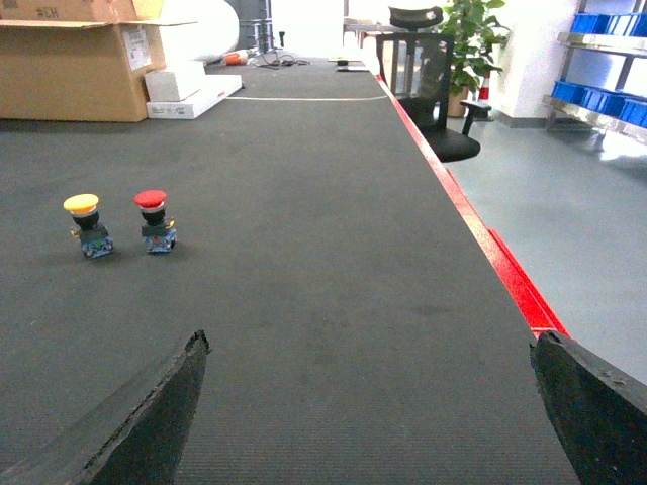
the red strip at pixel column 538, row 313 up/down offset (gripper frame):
down by 21.3 cm
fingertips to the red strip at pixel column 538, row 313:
41.1 cm
